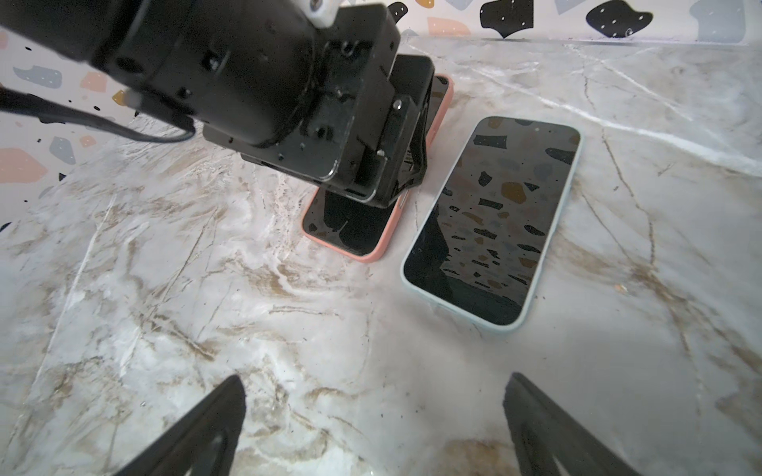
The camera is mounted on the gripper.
The pale mint case measures 72 mm across.
The phone has a depth from the camera of 196 mm.
